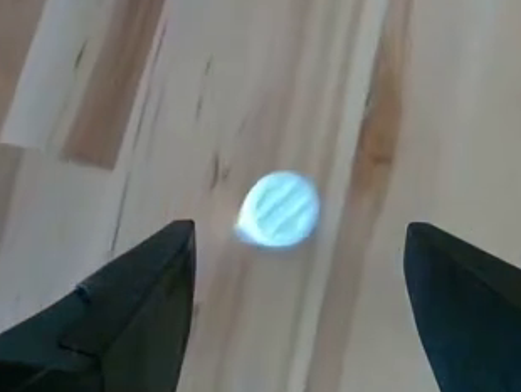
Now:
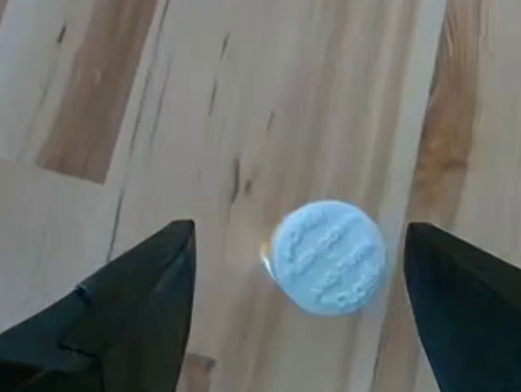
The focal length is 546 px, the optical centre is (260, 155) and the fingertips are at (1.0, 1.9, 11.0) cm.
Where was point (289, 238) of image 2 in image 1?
[258, 198]
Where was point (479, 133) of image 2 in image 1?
[404, 133]
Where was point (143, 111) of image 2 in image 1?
[144, 116]
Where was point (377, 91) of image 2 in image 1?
[326, 101]
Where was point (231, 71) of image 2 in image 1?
[213, 86]
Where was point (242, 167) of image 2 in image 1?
[221, 160]
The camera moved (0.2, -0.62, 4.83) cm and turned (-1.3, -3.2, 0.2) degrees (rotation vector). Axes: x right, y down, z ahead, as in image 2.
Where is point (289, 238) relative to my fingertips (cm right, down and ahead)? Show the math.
Match in image 1: (258, 198)
Lens distortion: small
With the camera's turn undone = (258, 198) rotated by (1.3, 3.2, -0.2) degrees = (289, 186)
Parallax in y = 186 - 238 = -52 px
Pixels from centre = 186 - 155 = 31 px
Depth = (focal length · move down - pixels from centre · move ahead) / parallax = (546 · (-0.62) - 31 · 4.83) / (-52) = (-338.52 - 149.73) / (-52) = -488.25 / (-52) = 9.4 cm
Right of the camera = (x - centre x) · depth / focal length = (289 - 260) · 9.4 / 546 = 0.5 cm
Down from the camera = (y - centre y) · depth / focal length = (238 - 155) · 9.4 / 546 = 1.4 cm
Offset = (right, down, depth) - fingertips = (0.5, 1.4, 9.4) - (1.0, 1.9, 11.0) = (-0.5, -0.5, -1.6) cm
Is that point where the fingertips would close? yes
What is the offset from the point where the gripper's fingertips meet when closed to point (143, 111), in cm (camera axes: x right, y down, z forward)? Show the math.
Match in image 1: (144, 116)
Lens distortion: small
With the camera's turn undone = (144, 116) rotated by (1.3, 3.2, -0.2) degrees = (175, 104)
Parallax in x = 175 - 143 = 32 px
Pixels from centre = 175 - 260 = -85 px
Depth = (focal length · move right - pixels from centre · move ahead) / parallax = (546 · 0.2 - (-85) · 4.83) / 32 = (109.2 - (-410.55)) / 32 = 519.75 / 32 = 16.2 cm
Right of the camera = (x - centre x) · depth / focal length = (143 - 260) · 16.2 / 546 = -3.5 cm
Down from the camera = (y - centre y) · depth / focal length = (111 - 155) · 16.2 / 546 = -1.3 cm
Offset = (right, down, depth) - fingertips = (-3.5, -1.3, 16.2) - (1.0, 1.9, 11.0) = (-4.5, -3.2, 5.2) cm
Is that point where the fingertips would close? no
